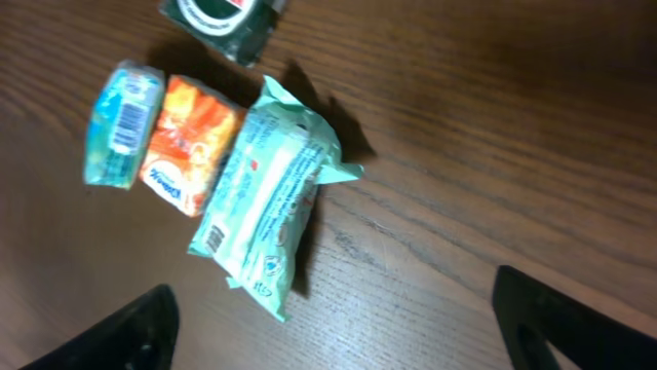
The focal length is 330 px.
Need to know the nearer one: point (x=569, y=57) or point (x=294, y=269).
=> point (x=569, y=57)
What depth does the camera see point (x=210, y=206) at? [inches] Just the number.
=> 8
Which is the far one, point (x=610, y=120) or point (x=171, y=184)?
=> point (x=171, y=184)
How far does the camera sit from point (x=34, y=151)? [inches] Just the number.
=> 12
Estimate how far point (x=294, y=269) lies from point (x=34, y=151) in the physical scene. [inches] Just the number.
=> 11
